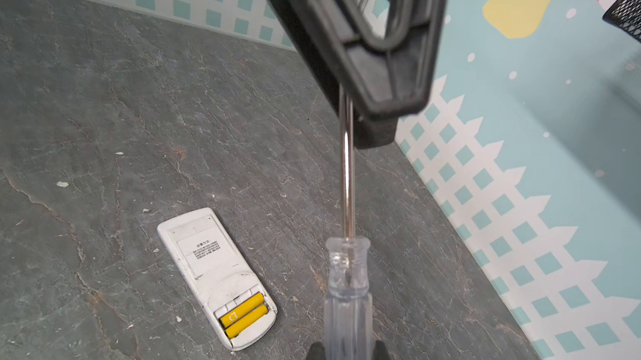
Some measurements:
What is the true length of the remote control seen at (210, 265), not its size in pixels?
I'd guess 148 millimetres.
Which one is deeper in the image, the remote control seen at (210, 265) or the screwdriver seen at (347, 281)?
I think the remote control.
